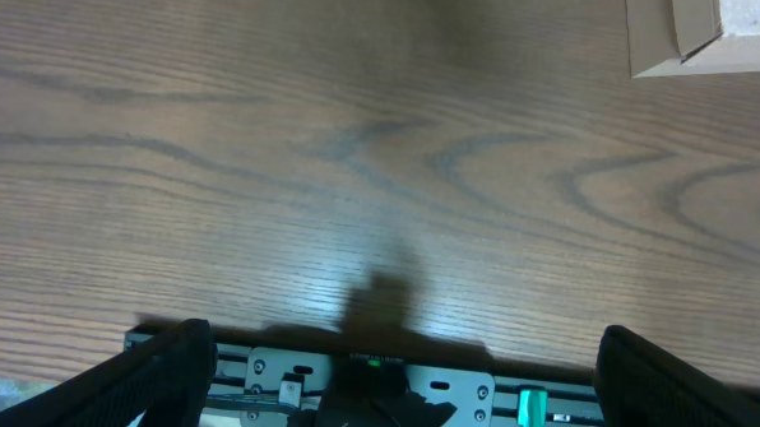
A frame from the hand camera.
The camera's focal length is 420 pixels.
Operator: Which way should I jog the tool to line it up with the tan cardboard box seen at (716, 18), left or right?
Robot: Hmm, right.
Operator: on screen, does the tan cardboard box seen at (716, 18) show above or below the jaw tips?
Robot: In the picture, the tan cardboard box seen at (716, 18) is above the jaw tips.
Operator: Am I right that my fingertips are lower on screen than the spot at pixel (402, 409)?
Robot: No.
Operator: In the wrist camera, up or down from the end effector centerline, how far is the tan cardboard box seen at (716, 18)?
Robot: Nudge it 6.0 cm up.
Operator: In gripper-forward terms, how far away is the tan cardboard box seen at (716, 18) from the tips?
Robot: 21.9 cm.
